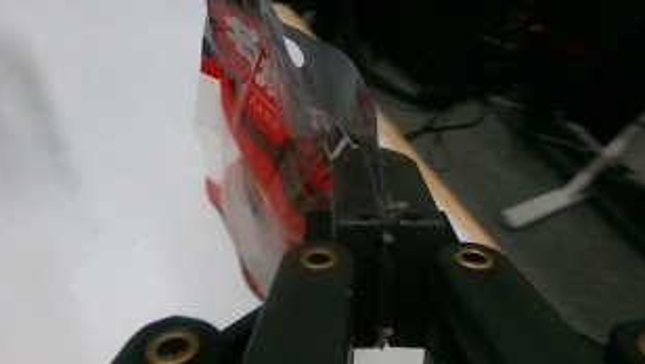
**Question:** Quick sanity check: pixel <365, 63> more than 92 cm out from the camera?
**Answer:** yep

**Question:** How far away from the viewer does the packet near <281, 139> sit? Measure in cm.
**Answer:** approx. 13.2 cm

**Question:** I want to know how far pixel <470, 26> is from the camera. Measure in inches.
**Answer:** approx. 62.5 in

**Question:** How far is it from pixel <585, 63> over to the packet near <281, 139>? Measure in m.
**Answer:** approx. 1.698 m

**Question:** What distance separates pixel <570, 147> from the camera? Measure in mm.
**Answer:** approx. 1911 mm

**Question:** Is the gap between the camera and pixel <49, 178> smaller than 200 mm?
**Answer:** nope

